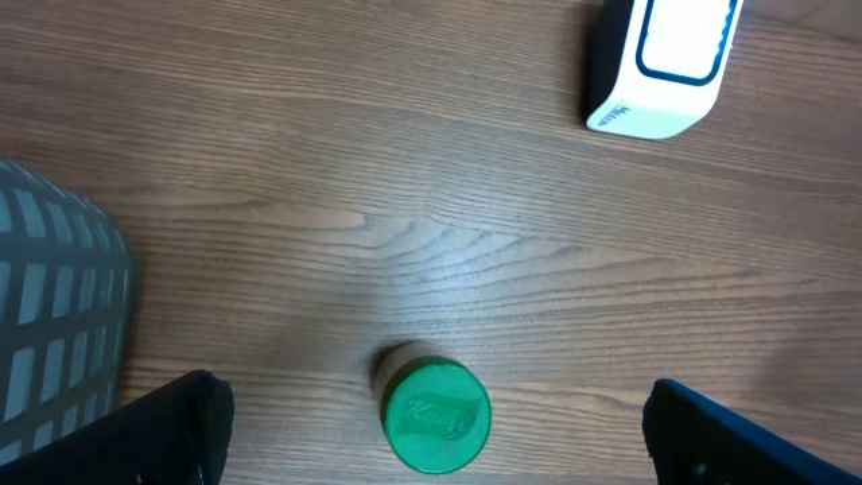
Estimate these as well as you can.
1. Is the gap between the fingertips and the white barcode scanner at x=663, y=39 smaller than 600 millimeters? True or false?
True
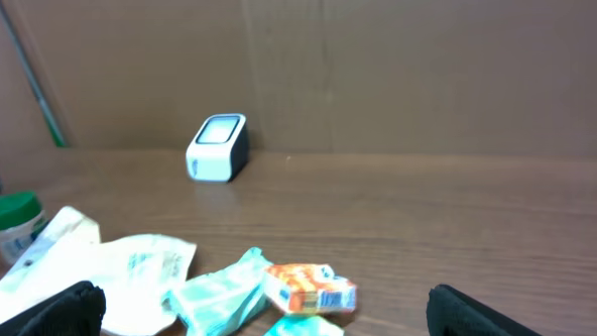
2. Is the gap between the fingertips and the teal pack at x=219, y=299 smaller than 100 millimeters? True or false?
False
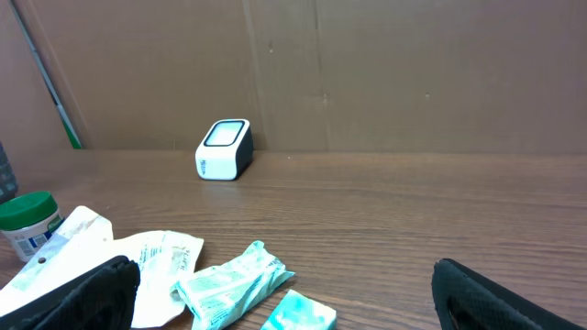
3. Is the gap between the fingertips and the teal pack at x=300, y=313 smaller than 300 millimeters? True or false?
True
